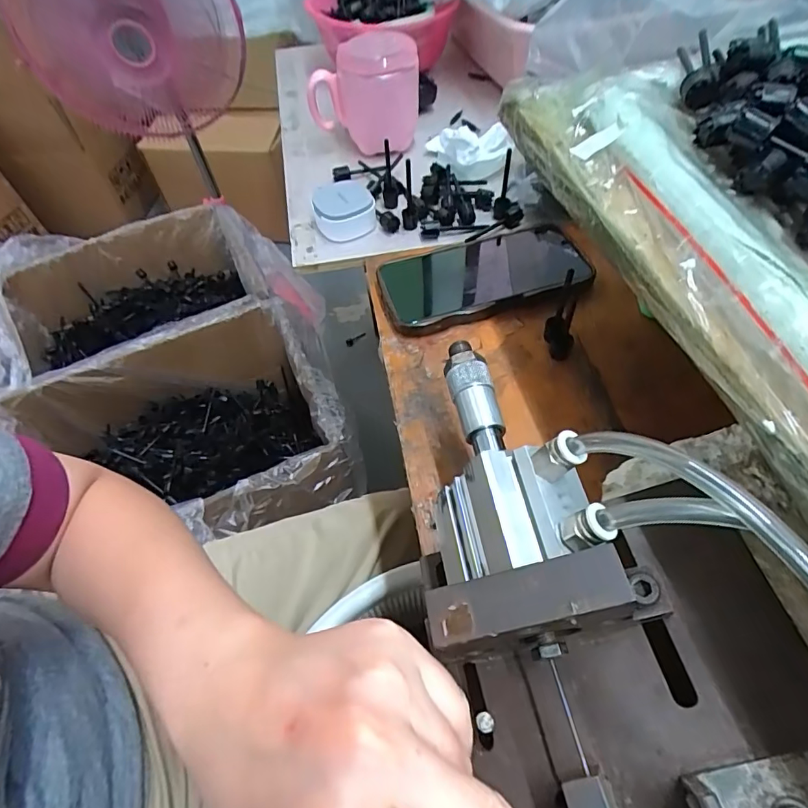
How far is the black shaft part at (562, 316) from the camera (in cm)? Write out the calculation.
Opposite edges: (569, 269), (562, 361)
Physical span: about 6.6 cm
Span in the image = sqrt((569 - 562)^2 + (361 - 269)^2) = 92 px
Focal length: about 480 px
Distance = focal length * physical span / span in the image = 480 * 6.6 / 92 = 34.4 cm
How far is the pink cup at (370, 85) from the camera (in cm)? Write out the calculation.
Opposite edges: (368, 32), (368, 156)
Physical span: about 12.6 cm
Span in the image = 156 - 32 = 124 px
Distance = focal length * physical span / span in the image = 480 * 12.6 / 124 = 48.8 cm
